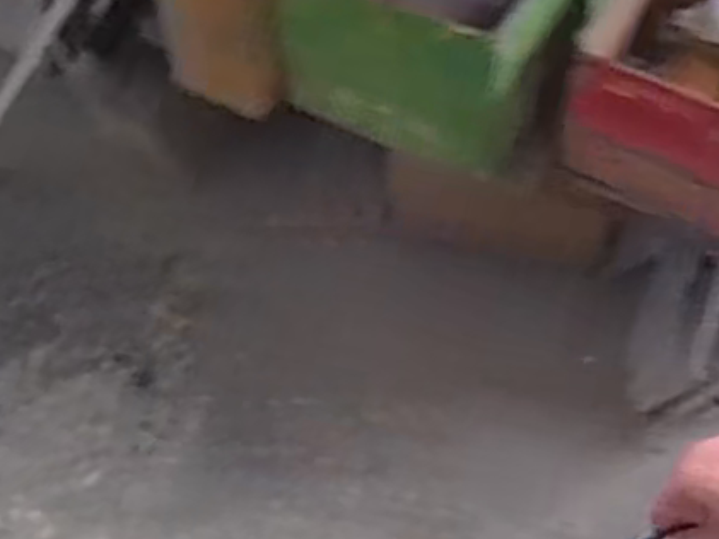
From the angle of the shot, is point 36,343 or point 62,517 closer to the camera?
point 62,517

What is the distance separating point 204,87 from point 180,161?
0.297 metres

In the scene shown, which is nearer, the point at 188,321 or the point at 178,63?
the point at 178,63

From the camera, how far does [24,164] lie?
177.1cm

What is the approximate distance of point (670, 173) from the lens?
131.5 cm

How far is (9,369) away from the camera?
66.24 inches

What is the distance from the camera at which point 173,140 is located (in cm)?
177.2

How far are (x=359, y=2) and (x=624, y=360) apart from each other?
757mm

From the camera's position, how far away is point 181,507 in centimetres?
152.3

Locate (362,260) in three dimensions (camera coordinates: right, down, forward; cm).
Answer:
(0.6, -1.7, 178.3)

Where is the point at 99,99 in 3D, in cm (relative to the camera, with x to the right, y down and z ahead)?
(-42.5, -28.0, 172.9)

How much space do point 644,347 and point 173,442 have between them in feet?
2.407

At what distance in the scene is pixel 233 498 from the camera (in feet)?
5.032

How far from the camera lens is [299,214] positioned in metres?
1.798

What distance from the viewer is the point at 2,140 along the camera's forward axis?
5.704 feet

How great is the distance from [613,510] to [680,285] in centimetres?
37.6

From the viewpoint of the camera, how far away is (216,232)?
181.7 centimetres

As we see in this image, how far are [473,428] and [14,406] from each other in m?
0.696

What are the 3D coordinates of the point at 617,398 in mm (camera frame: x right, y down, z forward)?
(395, 196, 1619)

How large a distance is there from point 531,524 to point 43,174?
97.0 centimetres

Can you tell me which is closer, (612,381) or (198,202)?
(612,381)
